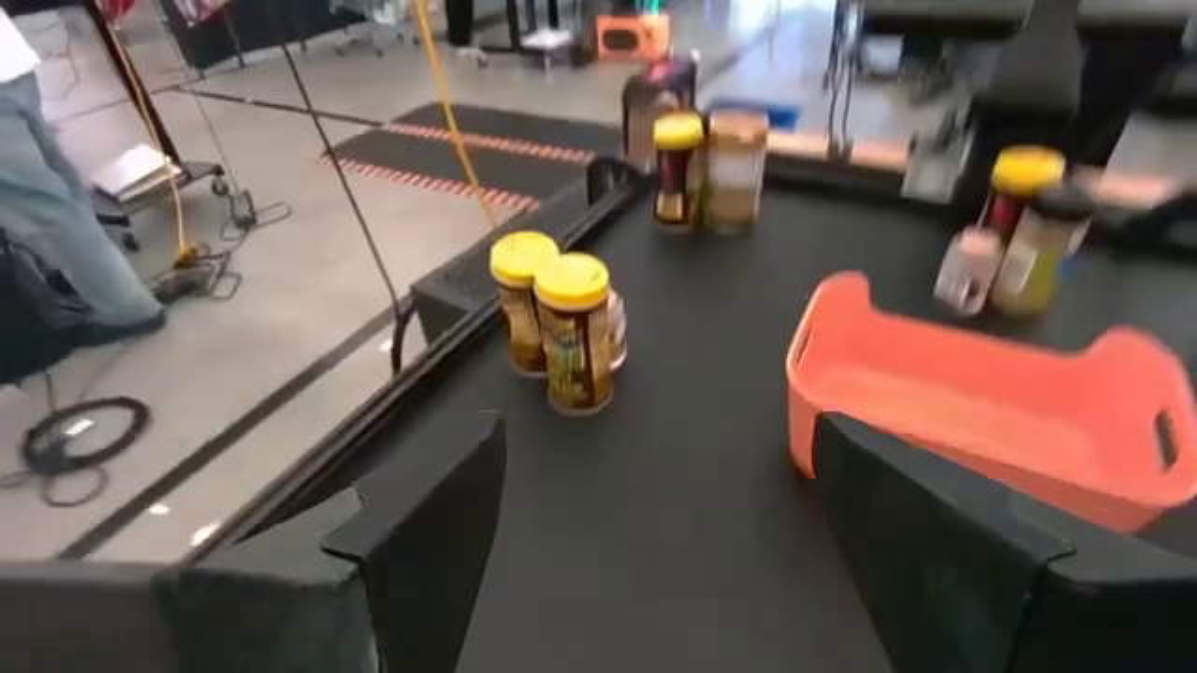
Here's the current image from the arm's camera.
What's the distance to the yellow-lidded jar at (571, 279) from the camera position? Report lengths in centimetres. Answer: 39.8 cm
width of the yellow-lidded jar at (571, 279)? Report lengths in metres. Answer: 0.045 m
